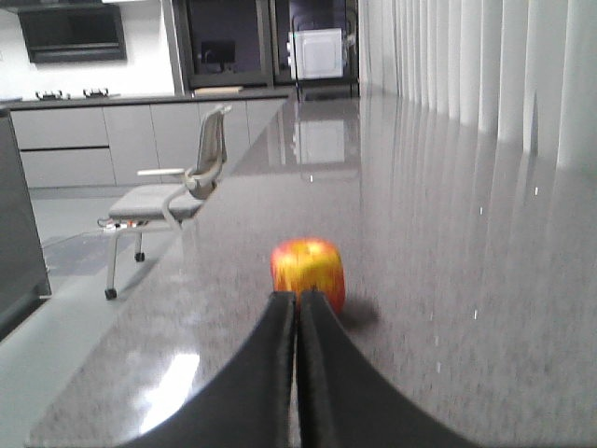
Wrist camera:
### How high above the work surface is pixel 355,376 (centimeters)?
16.5 cm

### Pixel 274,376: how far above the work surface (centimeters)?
16.6 cm

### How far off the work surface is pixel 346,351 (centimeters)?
16.4 cm

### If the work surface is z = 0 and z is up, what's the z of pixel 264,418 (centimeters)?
17.0 cm

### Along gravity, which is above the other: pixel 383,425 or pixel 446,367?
pixel 383,425

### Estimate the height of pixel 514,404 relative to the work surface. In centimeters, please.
0.0 cm

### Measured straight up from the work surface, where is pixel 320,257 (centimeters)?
6.3 cm

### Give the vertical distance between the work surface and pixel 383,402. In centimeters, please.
16.6 cm

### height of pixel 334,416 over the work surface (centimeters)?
16.8 cm

